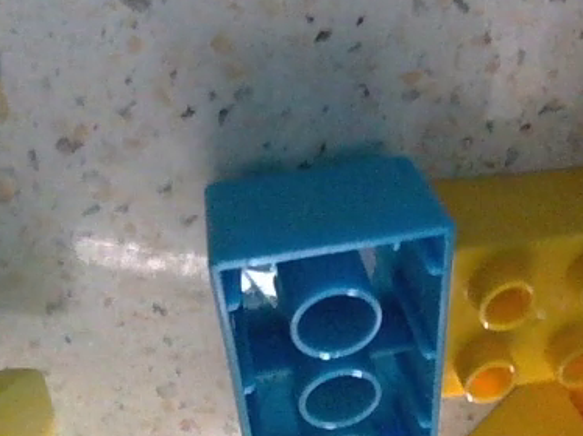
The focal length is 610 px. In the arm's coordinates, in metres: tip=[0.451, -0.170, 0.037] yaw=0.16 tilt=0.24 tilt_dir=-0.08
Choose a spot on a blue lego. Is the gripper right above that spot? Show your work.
Blue lego: at (331, 358)
Where the gripper would land: (321, 407)
Error right in the picture ≈ 0.001 m
Error up in the picture ≈ 0.008 m
Picture right, in the arm's axes = (cos(yaw), sin(yaw)) = (cos(0.16), sin(0.16)) = (0.987, 0.159)
Picture up, in the arm's axes = (-sin(yaw), cos(yaw)) = (-0.159, 0.987)
Move = error right * picture right + error up * picture up = 0.001 * (0.987, 0.159) + 0.008 * (-0.159, 0.987) = (0.000, 0.008) m
Target = tip + move = (0.451, -0.170) + (0.000, 0.008) = (0.451, -0.162) m
Length of the move = sqrt(0.000^2 + 0.008^2) = 0.008 m
Lined up (within 0.02 m)? 0.008 < 0.02, so yes
